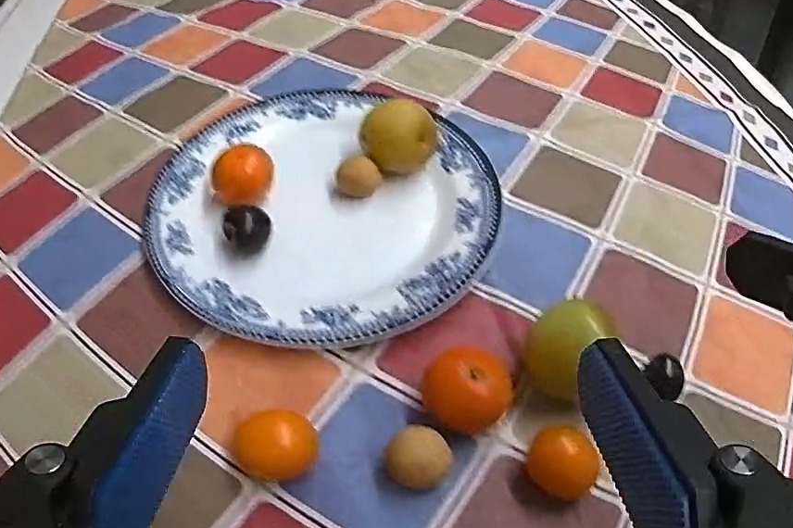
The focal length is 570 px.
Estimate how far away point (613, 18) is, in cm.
59.2
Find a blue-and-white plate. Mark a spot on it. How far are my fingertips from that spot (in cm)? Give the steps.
Where the fingertips would meet: at (391, 344), depth ≈ 13.1 cm
Blue-and-white plate: at (344, 270), depth ≈ 31.6 cm
Forward = object depth − fingertip depth = 31.6 − 13.1 = 18.5 cm
Right of the fingertips ≈ -2.7 cm
Down from the fingertips ≈ 0.7 cm
Straight-line distance = √(forward² + right² + down²) = √(18.5² + (-2.7)² + 0.7²) = 18.7 cm
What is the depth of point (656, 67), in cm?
51.2
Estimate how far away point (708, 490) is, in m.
0.068
